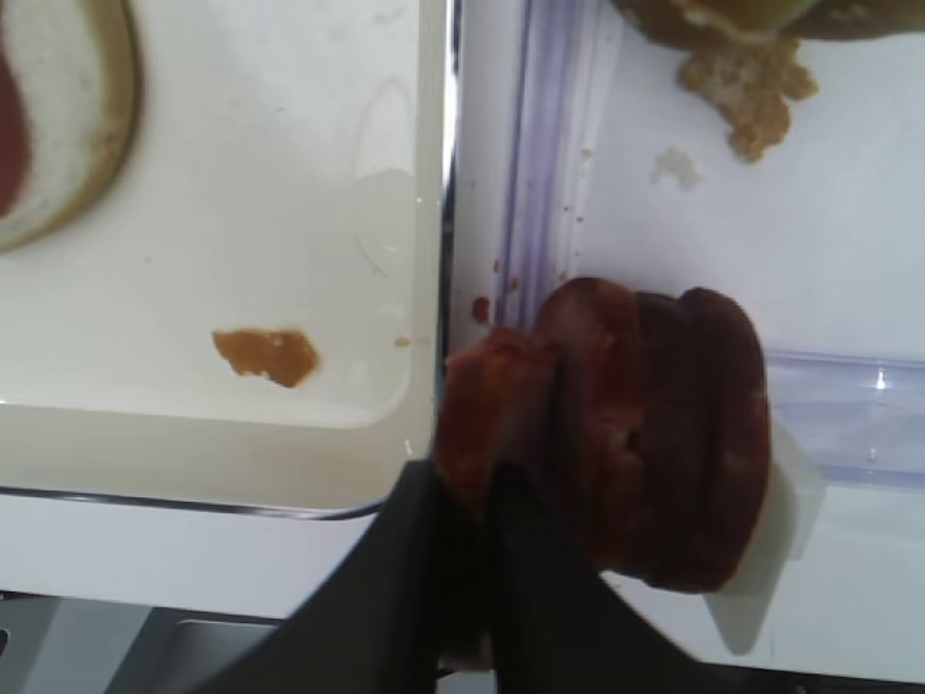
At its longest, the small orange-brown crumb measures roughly 0.025 metres.
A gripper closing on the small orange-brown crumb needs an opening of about 0.013 metres.
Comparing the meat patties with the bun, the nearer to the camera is the meat patties.
